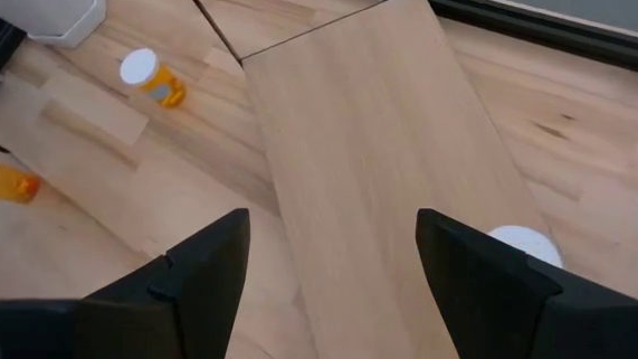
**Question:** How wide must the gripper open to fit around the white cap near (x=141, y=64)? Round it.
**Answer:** 5 centimeters

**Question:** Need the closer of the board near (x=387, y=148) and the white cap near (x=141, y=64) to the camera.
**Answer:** The board

